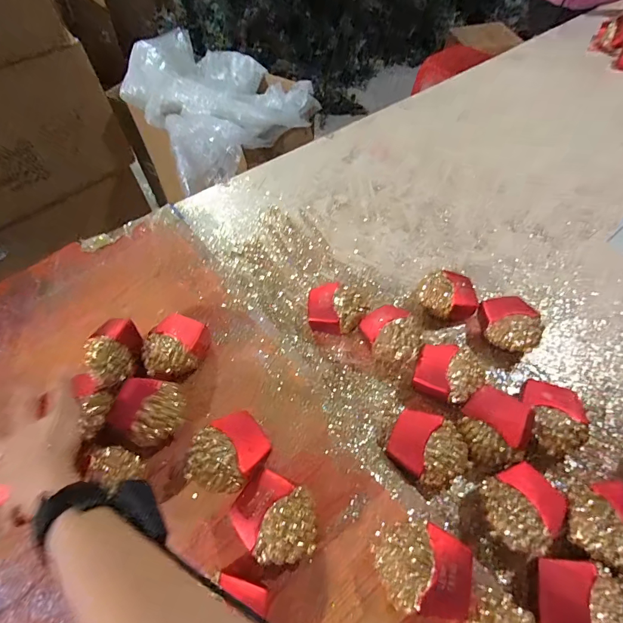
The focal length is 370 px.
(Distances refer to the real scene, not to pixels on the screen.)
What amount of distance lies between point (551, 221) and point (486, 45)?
80.28 inches

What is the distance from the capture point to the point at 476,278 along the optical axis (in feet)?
1.991

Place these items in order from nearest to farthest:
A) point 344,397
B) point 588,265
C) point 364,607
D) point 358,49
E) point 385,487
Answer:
1. point 364,607
2. point 385,487
3. point 344,397
4. point 588,265
5. point 358,49

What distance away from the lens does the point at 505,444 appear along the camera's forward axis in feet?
1.294

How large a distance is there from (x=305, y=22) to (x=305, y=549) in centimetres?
248.4

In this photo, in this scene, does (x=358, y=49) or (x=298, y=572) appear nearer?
(x=298, y=572)

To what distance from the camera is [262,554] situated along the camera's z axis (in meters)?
0.336

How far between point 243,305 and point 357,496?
0.302m

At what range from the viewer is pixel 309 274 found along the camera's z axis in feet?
1.957

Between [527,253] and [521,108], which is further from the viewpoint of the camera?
[521,108]

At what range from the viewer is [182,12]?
81.78 inches

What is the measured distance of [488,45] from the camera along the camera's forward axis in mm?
2052

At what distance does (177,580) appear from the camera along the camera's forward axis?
23.3 centimetres

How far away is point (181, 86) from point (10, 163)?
2.088 ft

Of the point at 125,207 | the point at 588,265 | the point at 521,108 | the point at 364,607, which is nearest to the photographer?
the point at 364,607

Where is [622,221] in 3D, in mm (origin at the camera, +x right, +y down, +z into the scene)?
(546, -158, 645)

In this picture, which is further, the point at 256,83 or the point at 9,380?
the point at 256,83

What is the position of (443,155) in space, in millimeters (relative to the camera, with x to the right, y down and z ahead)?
(283, -336, 789)

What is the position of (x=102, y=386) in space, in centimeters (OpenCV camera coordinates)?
(-24.3, 8.7, 42.7)

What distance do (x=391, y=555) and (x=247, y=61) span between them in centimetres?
147.8

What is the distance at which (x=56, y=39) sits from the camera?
1.032 m

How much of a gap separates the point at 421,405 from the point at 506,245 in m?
0.344

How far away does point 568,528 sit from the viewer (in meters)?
0.361
